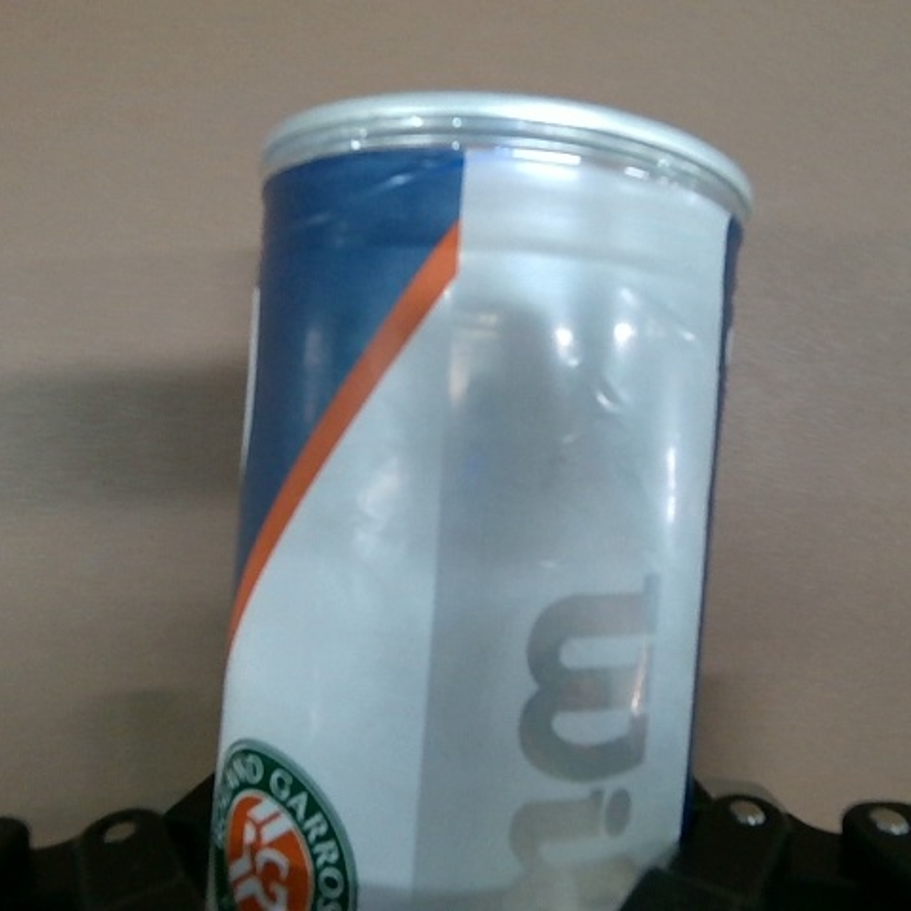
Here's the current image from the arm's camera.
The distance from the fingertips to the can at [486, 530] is 9.4 cm.
